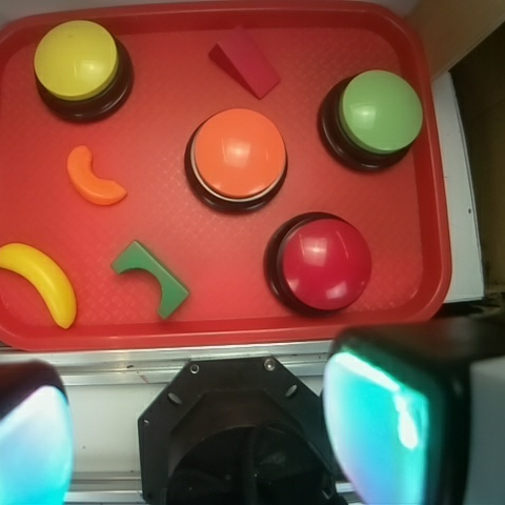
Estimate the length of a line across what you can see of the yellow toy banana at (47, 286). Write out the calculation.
Real span ≈ 8.2 cm
Endpoints: (3, 246), (76, 311)
Span in pixels = √((76 - 3)² + (311 - 246)²) = 98 px
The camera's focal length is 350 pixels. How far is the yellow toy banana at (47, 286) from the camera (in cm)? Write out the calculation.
Depth = focal length · real span / span in pixels = 350 · 8.2 / 98 = 29.3 cm
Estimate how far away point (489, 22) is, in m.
0.237
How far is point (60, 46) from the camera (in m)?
0.280
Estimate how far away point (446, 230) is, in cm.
29.3
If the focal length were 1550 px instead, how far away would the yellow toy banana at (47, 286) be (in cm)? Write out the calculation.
Depth = focal length · real span / span in pixels = 1550 · 8.2 / 98 = 129.7 cm
